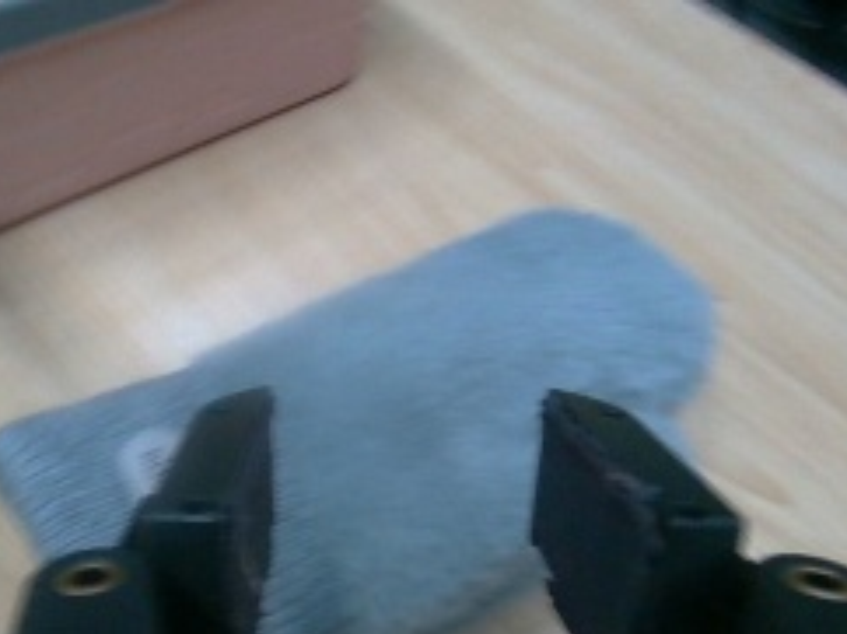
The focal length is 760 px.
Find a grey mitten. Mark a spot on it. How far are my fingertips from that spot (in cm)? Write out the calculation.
Where the fingertips would meet: at (391, 464), depth ≈ 11.2 cm
Grey mitten: at (411, 366), depth ≈ 19.8 cm
Ahead = object depth - fingertip depth = 19.8 - 11.2 = 8.6 cm
Right of the fingertips ≈ 1.2 cm
Down from the fingertips ≈ -2.0 cm
Straight-line distance = √(ahead² + right² + down²) = √(8.6² + 1.2² + (-2.0)²) = 8.9 cm
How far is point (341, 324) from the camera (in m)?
0.208
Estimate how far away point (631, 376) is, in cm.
21.5
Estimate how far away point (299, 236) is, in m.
0.307
